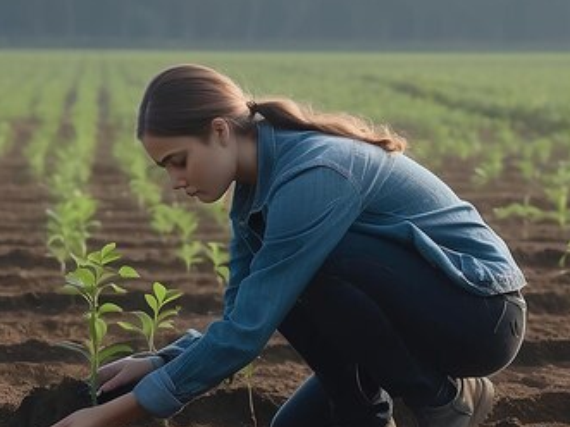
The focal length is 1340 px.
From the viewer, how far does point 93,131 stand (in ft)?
57.3

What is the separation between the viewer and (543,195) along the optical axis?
36.0ft

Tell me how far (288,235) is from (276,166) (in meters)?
0.27

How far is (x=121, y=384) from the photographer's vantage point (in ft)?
13.0

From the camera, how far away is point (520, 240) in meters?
8.47

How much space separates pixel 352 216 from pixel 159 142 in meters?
0.56

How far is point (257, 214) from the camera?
381 centimetres

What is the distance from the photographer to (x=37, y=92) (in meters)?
29.0

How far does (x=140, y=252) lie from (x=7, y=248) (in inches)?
32.2

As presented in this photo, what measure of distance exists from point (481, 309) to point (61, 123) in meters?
16.9

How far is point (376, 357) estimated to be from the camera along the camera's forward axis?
3782mm

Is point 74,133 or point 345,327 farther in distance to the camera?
point 74,133

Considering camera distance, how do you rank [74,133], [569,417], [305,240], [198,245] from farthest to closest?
1. [74,133]
2. [198,245]
3. [569,417]
4. [305,240]

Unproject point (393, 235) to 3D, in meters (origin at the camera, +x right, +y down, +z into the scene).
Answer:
(0.31, 0.06, 3.80)

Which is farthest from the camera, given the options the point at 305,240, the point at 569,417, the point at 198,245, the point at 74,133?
the point at 74,133

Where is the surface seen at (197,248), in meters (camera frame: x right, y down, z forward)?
(-0.47, 0.19, 7.14)

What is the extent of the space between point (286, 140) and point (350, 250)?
356mm

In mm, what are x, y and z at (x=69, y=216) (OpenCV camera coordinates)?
(-1110, 13, 6906)

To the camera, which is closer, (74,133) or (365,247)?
(365,247)

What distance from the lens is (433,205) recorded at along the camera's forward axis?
3922mm

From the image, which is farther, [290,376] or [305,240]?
[290,376]

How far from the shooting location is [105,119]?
21151 millimetres

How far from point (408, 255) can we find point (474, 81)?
2792cm
